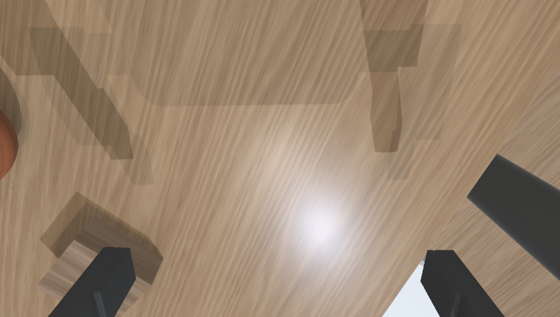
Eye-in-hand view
What 3D move, in the hand's own frame, puts the fingertips on the point at (x=485, y=1)? Report lengths in m.

right by 0.077 metres, up by 0.086 metres, forward by 0.043 metres

Left/right offset of the block with respect to the end effector? Report lengths in m.

left by 0.081 metres

What lateral and vertical jog brings the TCP onto the line toward the point at (x=362, y=265)? Report lengths in m.

right by 0.043 metres, down by 0.038 metres

how much to nudge the hand left or right for the point at (x=35, y=283)
Report lengths in m.

left by 0.126 metres

